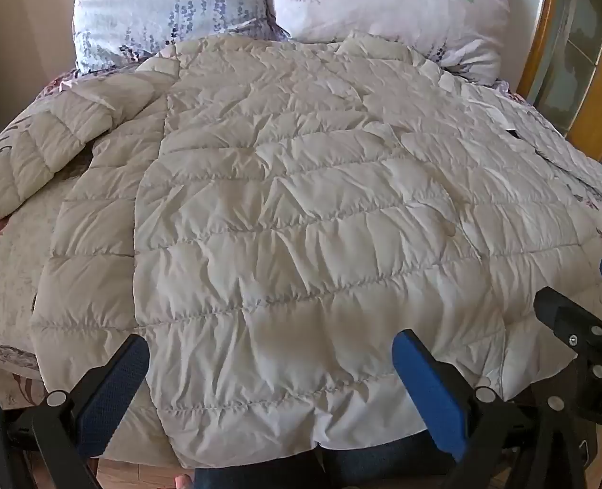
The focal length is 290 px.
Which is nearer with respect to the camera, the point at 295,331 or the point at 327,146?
the point at 295,331

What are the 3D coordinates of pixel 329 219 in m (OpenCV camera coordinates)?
(0.016, -0.014, 0.164)

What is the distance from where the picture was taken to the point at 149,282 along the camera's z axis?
13.9cm

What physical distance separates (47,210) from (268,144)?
20.5 cm

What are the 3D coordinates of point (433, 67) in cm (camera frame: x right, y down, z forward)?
(24.4, -31.1, 41.2)

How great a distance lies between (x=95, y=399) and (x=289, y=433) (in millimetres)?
93

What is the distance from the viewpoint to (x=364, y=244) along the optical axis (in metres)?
0.154

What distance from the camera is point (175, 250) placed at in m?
0.147

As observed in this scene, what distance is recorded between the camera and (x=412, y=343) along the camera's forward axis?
95 millimetres

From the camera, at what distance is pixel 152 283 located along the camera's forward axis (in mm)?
139

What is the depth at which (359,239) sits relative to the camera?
0.512ft

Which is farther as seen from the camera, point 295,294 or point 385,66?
point 385,66

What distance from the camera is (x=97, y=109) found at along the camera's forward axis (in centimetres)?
22.1

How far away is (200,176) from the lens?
17.9 cm

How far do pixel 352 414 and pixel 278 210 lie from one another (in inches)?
4.55

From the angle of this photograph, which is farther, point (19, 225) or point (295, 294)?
point (19, 225)

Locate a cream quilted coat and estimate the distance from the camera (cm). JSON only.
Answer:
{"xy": [296, 227], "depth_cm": 15.9}

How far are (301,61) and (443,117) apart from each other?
8.21 inches
